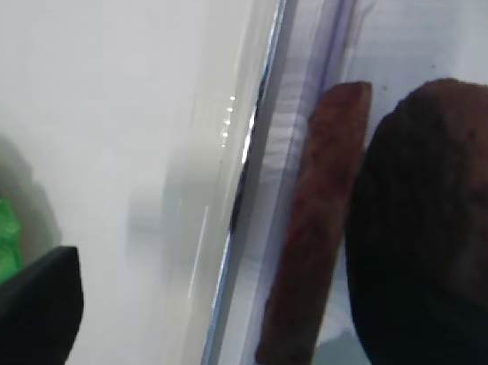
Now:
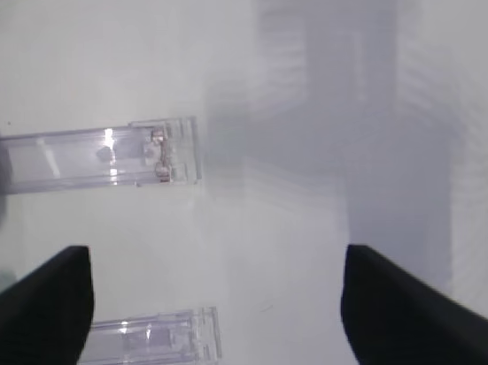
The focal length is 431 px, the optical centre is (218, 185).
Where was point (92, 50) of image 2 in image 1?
out of view
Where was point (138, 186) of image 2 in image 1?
out of view
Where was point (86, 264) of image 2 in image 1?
on the gripper
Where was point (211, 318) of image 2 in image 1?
out of view
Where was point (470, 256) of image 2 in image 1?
out of view
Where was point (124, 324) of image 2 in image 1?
out of view
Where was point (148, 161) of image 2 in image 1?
out of view
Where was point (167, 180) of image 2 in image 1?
out of view
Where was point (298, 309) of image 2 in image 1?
out of view
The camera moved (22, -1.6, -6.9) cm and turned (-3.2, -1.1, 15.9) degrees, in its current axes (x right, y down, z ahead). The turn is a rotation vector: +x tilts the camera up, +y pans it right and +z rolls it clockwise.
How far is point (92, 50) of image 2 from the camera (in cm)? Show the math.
In image 1: out of view, so can't triangulate
Depth by eye ≈ 23.5 cm
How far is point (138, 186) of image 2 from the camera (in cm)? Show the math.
In image 1: out of view, so can't triangulate
Depth by eye ≈ 25.6 cm
